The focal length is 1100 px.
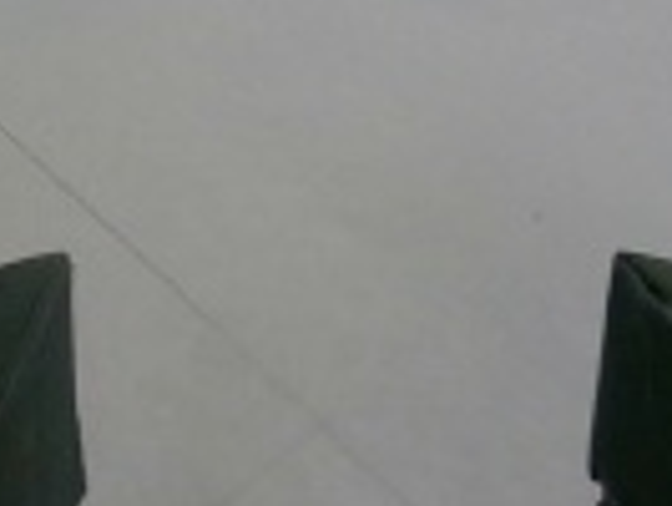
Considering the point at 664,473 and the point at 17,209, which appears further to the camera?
the point at 17,209

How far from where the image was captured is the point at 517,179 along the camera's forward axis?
0.213 m

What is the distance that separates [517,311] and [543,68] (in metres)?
0.064

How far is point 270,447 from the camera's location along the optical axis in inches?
6.80

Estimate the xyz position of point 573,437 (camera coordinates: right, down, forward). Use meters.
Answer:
(0.037, 0.029, 0.177)

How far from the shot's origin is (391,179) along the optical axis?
21.1 centimetres

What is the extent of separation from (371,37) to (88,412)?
106 millimetres

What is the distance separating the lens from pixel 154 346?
0.183 m

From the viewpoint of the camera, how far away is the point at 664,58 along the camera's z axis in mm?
237

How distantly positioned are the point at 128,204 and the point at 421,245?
0.055 meters

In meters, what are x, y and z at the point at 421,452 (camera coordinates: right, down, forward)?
(0.013, 0.031, 0.174)

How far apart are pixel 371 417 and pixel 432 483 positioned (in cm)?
1.5

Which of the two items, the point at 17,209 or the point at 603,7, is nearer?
the point at 17,209

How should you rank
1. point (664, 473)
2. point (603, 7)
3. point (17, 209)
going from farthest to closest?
1. point (603, 7)
2. point (17, 209)
3. point (664, 473)

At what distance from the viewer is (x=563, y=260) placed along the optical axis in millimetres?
201

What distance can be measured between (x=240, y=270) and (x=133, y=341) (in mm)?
23

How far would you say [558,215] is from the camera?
0.680ft

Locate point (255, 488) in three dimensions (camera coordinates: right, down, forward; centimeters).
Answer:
(-1.3, 3.6, 16.8)

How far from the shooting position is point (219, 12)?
24.1 centimetres

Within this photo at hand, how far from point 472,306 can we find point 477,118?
1.84 inches

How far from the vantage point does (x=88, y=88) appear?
224mm

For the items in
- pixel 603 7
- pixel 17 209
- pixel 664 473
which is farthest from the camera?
pixel 603 7
